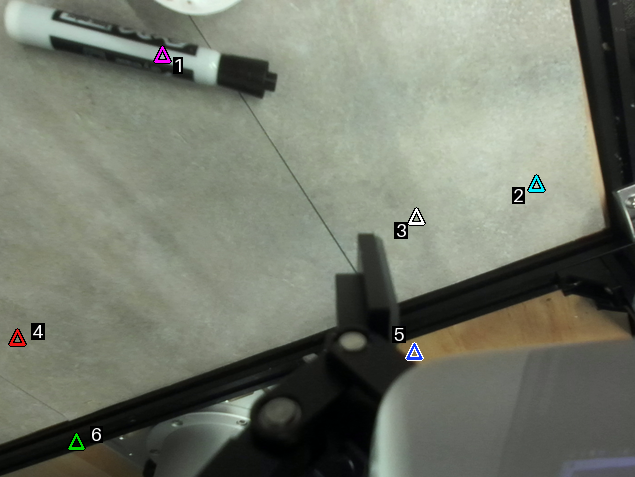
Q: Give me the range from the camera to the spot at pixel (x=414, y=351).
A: Around 36.0 cm
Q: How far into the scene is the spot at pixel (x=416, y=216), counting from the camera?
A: Around 28.5 cm
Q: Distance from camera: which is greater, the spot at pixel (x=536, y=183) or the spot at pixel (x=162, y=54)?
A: The spot at pixel (x=536, y=183)
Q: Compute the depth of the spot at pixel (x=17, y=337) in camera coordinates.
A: Around 34.1 cm
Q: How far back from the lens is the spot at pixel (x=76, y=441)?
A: Around 39.8 cm
